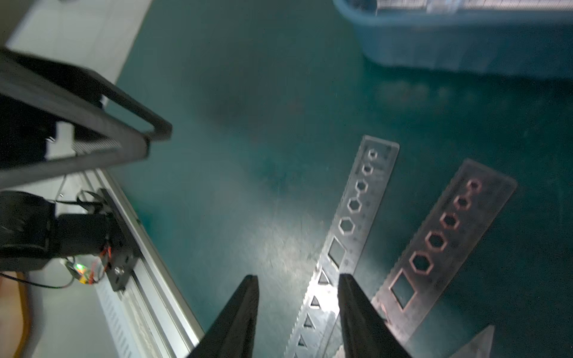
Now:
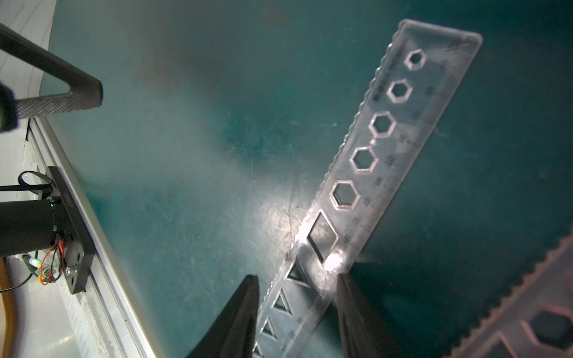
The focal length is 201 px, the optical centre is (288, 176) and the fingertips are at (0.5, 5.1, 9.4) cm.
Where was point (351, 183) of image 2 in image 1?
[349, 218]
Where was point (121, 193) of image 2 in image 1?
[173, 209]
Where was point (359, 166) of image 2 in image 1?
[352, 208]
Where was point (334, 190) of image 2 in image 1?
[341, 223]
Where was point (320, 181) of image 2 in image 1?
[331, 215]
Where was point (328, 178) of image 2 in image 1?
[336, 216]
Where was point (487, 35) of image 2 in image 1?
[403, 143]
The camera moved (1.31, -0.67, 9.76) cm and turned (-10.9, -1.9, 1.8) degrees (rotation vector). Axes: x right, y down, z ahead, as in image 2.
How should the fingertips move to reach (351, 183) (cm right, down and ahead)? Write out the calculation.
Match in image 1: (349, 218)
Lens distortion: small
Corrected for the turn = (349, 218) rotated by (10.9, 1.9, -1.8) degrees = (356, 177)
Disparity in y = 177 - 183 = -6 px, too small to triangulate
Depth by eye ~ 10.1 cm
Right of the camera = (x - centre x) * depth / focal length = (351 - 288) * 10.1 / 201 = 3.2 cm
Down from the camera = (y - centre y) * depth / focal length = (183 - 176) * 10.1 / 201 = 0.4 cm
Offset = (right, down, depth) - fingertips = (3.2, 0.4, 10.1) - (0.5, 5.1, 9.4) = (2.7, -4.7, 0.7) cm
Would closing now pinch that exact spot? no
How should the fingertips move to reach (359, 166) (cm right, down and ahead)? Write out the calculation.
Match in image 1: (352, 208)
Lens distortion: small
Corrected for the turn = (352, 208) rotated by (10.9, 1.9, -1.8) degrees = (359, 168)
Disparity in y = 168 - 166 = 2 px, too small to triangulate
Depth by eye ~ 10.0 cm
Right of the camera = (x - centre x) * depth / focal length = (359 - 288) * 10.0 / 201 = 3.5 cm
Down from the camera = (y - centre y) * depth / focal length = (166 - 176) * 10.0 / 201 = -0.5 cm
Offset = (right, down, depth) - fingertips = (3.5, -0.5, 10.0) - (0.5, 5.1, 9.4) = (3.0, -5.6, 0.6) cm
Would closing now pinch that exact spot? no
